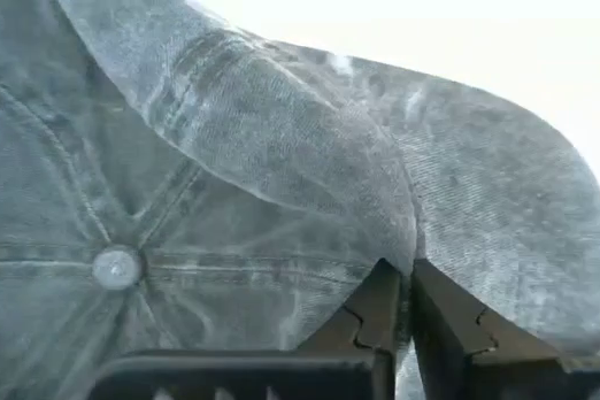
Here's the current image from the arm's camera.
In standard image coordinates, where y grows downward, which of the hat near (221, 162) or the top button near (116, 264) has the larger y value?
the top button
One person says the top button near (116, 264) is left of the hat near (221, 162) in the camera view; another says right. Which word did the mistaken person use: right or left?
right
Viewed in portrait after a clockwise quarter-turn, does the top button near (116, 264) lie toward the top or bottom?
top
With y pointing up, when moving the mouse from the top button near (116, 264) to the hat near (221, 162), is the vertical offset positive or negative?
positive
